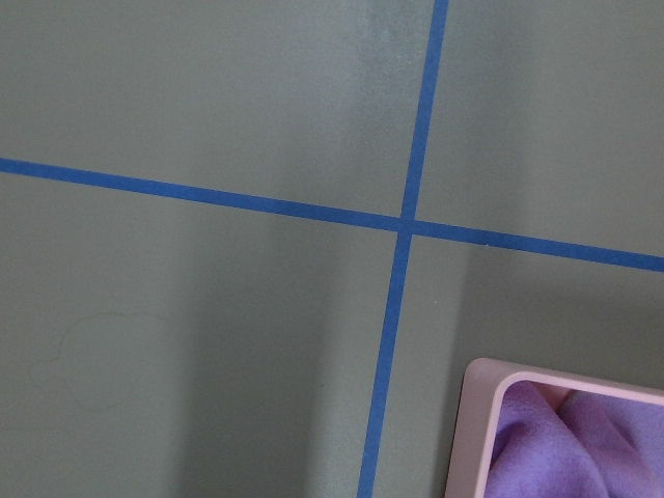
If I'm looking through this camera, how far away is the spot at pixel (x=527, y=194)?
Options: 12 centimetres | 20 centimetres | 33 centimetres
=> 33 centimetres
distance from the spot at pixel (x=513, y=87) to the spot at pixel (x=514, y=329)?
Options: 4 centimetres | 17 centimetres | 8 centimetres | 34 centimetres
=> 17 centimetres
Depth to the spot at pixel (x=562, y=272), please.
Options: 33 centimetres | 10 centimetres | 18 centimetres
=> 33 centimetres
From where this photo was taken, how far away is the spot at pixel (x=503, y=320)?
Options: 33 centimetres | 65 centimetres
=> 33 centimetres
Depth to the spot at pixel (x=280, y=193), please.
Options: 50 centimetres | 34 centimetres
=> 34 centimetres
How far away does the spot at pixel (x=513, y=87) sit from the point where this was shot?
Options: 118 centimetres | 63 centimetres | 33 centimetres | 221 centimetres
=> 33 centimetres
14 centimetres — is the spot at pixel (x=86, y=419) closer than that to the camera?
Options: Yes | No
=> No
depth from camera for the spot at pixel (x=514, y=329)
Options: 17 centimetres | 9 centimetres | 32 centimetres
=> 32 centimetres
